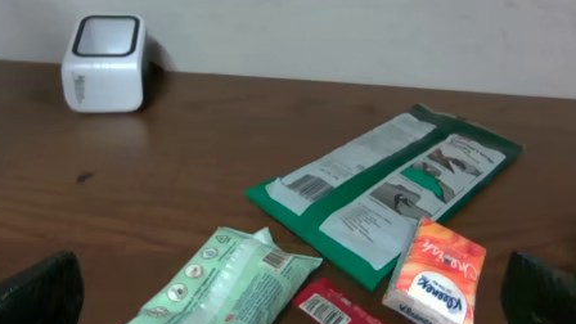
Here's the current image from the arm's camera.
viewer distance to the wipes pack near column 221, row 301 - 0.269 meters
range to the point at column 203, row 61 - 0.608 meters
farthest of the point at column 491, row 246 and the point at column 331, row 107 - The point at column 331, row 107
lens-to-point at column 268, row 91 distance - 0.576 meters
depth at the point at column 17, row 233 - 0.329 meters
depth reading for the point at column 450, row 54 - 0.587 meters
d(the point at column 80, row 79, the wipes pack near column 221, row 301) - 0.337 meters
